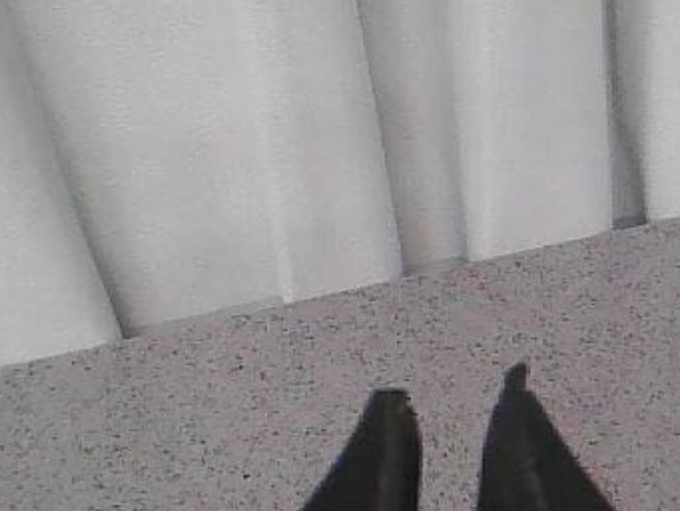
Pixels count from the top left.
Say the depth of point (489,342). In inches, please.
Roughly 20.3 in.
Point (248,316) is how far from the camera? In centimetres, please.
Estimated at 55.3 cm.
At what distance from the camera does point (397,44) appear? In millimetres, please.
I'd estimate 504 mm.
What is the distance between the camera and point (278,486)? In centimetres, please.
The camera is 46.4 cm from point (278,486).
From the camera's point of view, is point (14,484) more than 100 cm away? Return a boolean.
False
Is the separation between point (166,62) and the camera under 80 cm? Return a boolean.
True
